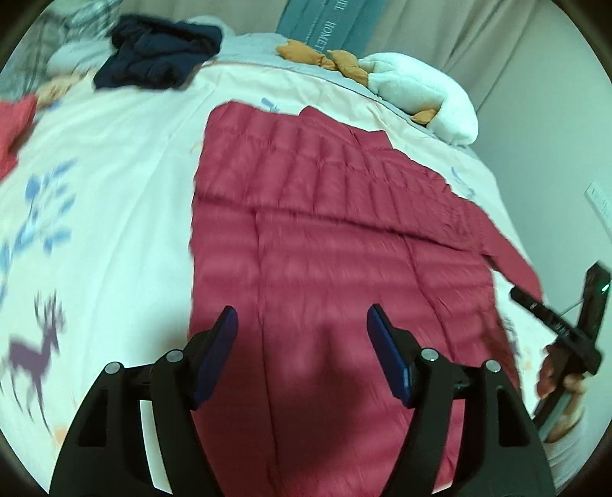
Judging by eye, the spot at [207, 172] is 8 inches from the camera.
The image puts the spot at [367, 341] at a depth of 7 inches.
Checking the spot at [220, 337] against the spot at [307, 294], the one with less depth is the spot at [220, 337].
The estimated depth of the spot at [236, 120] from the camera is 10 inches.
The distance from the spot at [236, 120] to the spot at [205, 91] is 11 inches.
